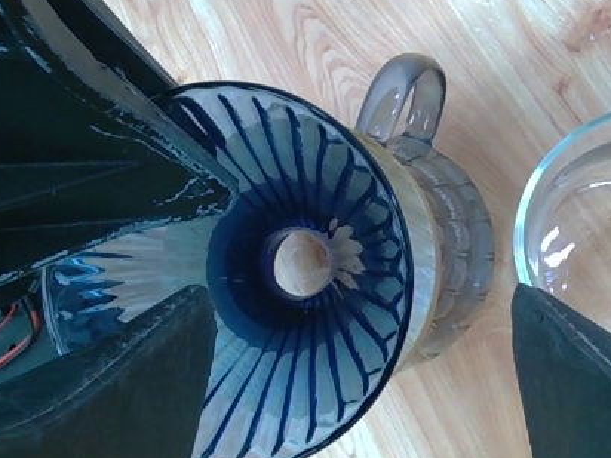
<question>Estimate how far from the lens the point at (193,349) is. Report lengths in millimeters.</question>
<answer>Somewhere near 136 mm.</answer>
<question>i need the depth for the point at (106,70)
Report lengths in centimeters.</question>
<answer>Around 13.5 cm.</answer>
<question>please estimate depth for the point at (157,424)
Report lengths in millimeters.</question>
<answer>Close to 115 mm.</answer>
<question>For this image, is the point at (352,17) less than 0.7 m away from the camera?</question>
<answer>yep</answer>
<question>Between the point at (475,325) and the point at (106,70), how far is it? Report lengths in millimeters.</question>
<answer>Straight line: 214 mm.</answer>
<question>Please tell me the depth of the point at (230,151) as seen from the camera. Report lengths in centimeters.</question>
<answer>Approximately 18.7 cm.</answer>
